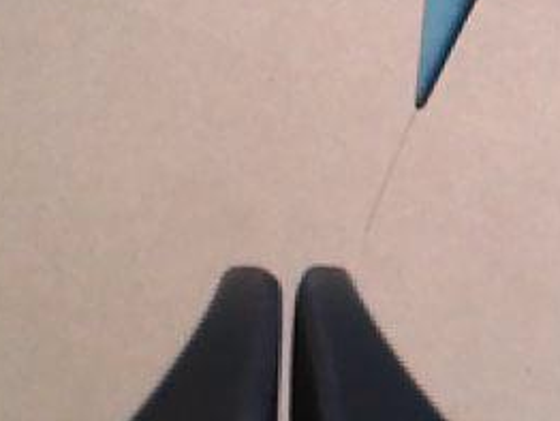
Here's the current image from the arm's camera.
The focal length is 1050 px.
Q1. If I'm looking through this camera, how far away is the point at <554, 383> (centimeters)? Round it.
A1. Somewhere near 33 cm.

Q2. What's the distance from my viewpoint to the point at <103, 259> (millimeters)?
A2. About 312 mm from the camera.

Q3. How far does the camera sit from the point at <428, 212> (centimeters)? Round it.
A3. 32 cm.

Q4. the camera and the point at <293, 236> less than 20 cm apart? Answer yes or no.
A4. no

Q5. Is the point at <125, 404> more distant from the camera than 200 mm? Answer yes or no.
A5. yes

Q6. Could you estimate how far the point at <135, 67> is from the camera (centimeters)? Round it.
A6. Its depth is about 31 cm.

